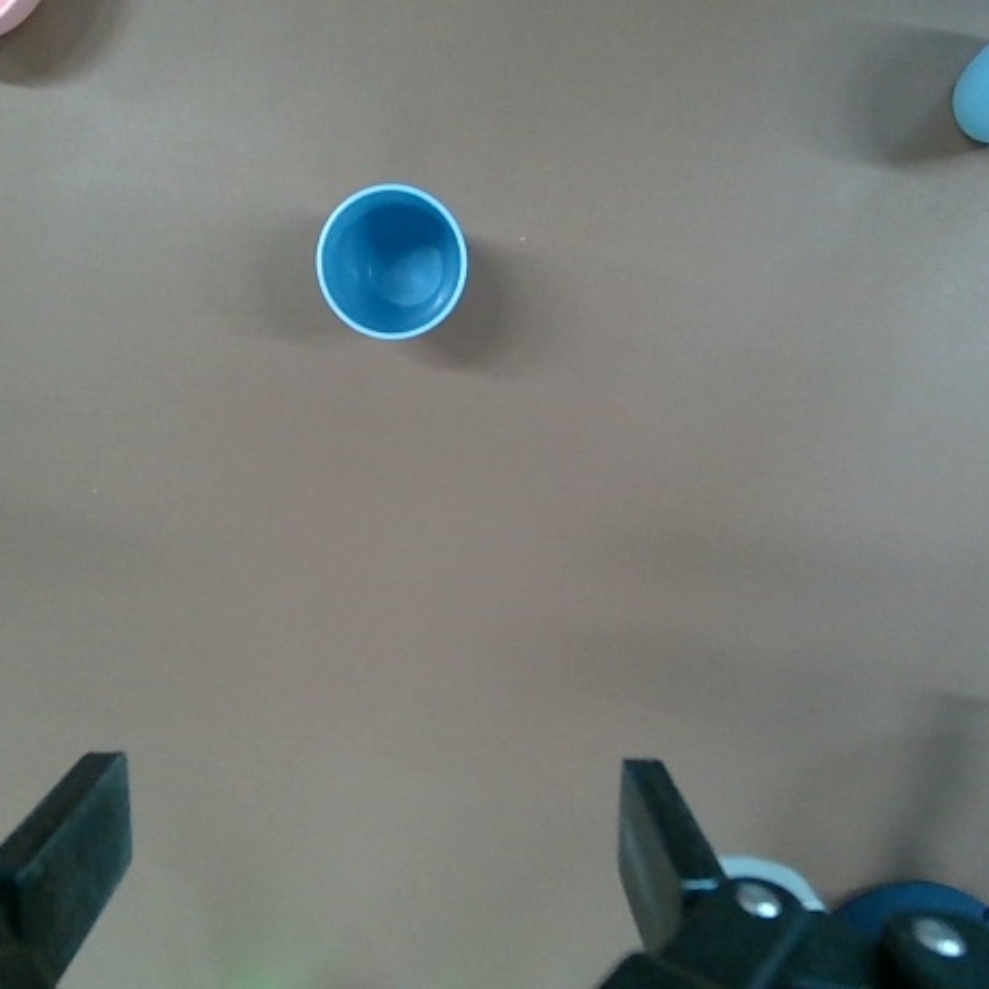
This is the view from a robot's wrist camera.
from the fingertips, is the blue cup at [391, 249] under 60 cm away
Yes
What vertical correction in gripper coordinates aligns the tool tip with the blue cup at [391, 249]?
15.9 cm up
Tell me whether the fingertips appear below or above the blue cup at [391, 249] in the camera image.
Below
